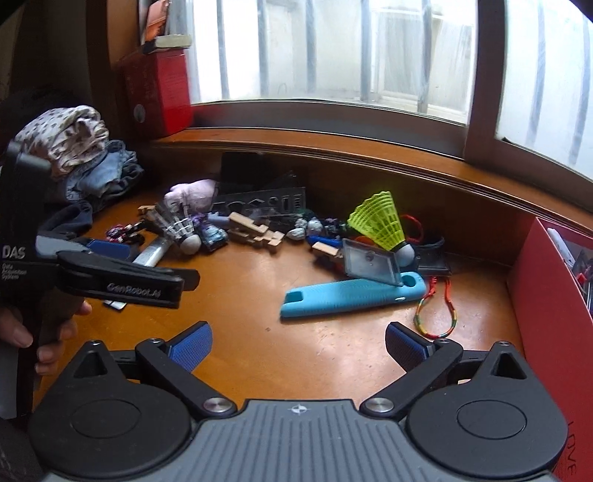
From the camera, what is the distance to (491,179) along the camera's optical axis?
0.292 meters

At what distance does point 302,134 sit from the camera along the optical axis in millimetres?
423

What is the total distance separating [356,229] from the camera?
1.064ft

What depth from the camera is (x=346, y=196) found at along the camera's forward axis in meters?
0.357

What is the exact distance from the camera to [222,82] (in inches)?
22.94

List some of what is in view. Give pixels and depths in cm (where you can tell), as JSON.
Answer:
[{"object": "red container", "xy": [552, 315]}, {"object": "blue case", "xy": [352, 297], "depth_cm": 25.7}, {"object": "wooden desk", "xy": [259, 297], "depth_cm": 27.9}]

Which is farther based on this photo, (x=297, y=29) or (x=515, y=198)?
(x=297, y=29)

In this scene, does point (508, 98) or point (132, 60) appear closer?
point (508, 98)

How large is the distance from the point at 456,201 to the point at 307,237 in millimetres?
189

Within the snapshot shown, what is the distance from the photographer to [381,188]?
32.9 centimetres

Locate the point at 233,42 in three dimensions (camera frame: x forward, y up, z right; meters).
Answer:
(0.503, 0.520, -0.161)

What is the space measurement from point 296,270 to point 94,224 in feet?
1.324

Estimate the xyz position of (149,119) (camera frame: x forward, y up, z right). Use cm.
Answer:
(47.8, 30.0, -32.8)

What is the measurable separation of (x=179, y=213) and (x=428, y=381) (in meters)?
0.339

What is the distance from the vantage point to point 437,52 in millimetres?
359

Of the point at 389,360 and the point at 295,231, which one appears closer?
the point at 389,360

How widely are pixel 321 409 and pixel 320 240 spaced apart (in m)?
0.275

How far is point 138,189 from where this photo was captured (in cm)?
51.0
